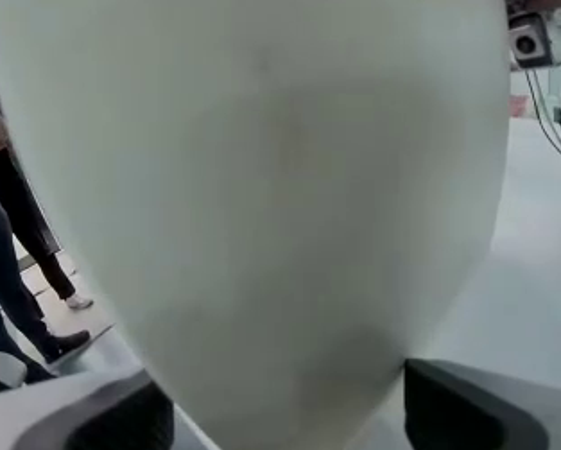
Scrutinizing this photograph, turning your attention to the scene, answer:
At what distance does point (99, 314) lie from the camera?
135.5 cm

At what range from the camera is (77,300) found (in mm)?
1477

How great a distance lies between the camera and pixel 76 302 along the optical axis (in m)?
1.467

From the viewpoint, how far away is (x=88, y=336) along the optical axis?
1202mm

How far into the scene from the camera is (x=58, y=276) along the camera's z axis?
1474mm

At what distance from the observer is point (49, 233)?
2.429m
